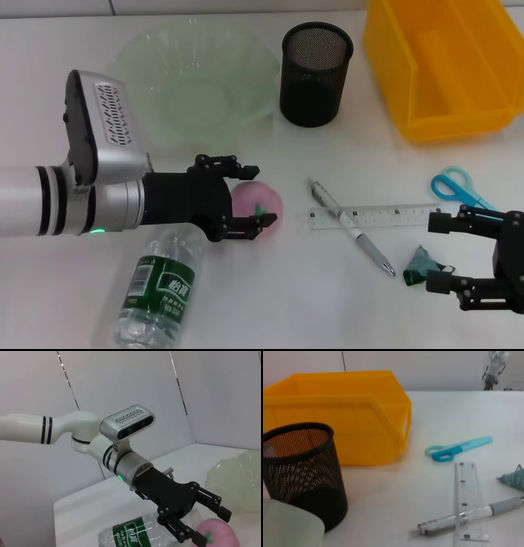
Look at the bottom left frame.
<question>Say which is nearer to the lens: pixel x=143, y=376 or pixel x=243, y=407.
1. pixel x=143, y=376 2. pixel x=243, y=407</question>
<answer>2</answer>
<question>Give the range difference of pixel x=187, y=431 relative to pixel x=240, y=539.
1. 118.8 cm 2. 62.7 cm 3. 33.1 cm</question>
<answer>2</answer>
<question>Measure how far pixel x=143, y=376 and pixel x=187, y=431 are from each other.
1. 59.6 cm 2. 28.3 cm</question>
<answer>2</answer>
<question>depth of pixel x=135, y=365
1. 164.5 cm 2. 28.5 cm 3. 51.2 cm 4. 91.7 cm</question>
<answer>4</answer>
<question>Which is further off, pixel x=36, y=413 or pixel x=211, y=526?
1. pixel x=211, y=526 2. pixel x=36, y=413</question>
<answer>2</answer>
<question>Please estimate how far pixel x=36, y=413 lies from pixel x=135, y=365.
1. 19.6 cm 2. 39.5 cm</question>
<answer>2</answer>
